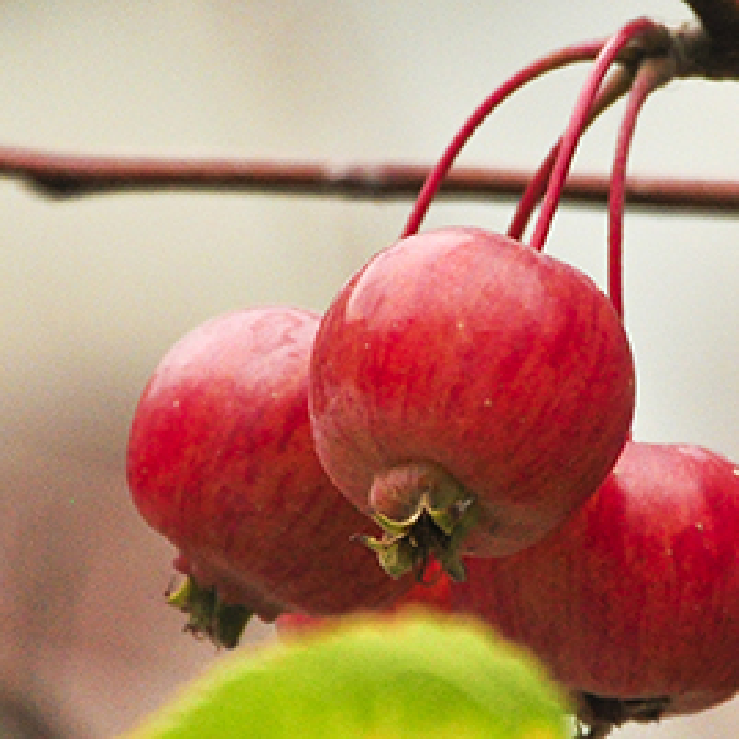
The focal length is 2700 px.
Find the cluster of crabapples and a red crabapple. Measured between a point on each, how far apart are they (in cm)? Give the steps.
Cluster of crabapples: at (460, 476), depth: about 18.4 cm
Red crabapple: at (468, 394), depth: about 18.3 cm
Difference across the image: about 0.6 cm
Depth difference = 18.4 - 18.3 = 0.1 cm
Distance = sqrt(difference across the image^2 + depth difference^2) = sqrt(0.6^2 + 0.1^2) = 0.6 cm
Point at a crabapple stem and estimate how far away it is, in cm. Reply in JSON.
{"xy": [619, 182], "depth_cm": 19.9}
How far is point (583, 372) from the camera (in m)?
0.183
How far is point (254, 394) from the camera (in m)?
0.202
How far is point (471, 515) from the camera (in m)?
0.186
